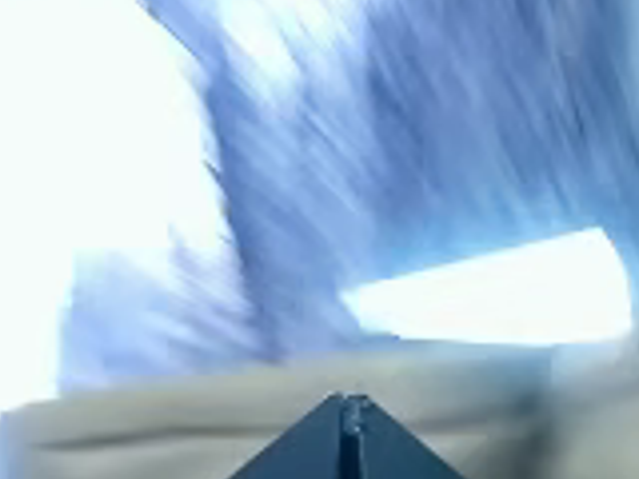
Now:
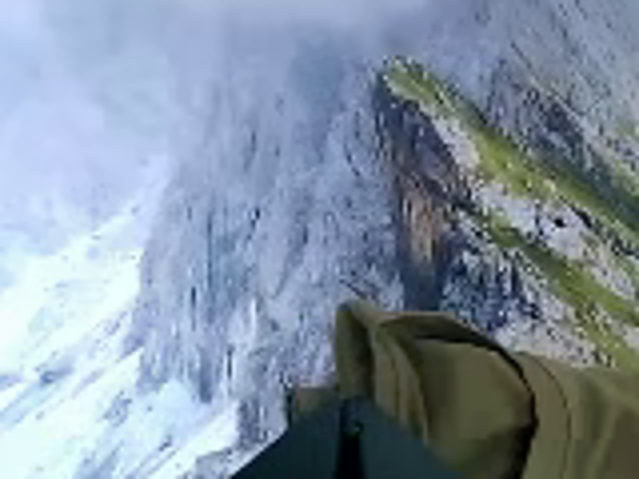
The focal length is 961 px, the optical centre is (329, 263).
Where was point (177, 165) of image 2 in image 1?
out of view
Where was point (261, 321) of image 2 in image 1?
out of view
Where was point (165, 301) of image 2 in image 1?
out of view
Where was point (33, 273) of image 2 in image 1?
out of view
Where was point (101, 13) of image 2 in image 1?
out of view
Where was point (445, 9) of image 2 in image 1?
out of view
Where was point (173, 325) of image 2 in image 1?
out of view
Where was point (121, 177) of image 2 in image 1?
out of view
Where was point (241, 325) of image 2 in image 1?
out of view
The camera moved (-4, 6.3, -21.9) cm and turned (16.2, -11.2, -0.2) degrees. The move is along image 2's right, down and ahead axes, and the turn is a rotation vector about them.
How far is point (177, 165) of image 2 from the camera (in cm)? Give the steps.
In image 1: out of view, so can't triangulate
Depth ≈ 52.5 cm
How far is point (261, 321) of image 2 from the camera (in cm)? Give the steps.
In image 1: out of view, so can't triangulate
Depth ≈ 52.2 cm
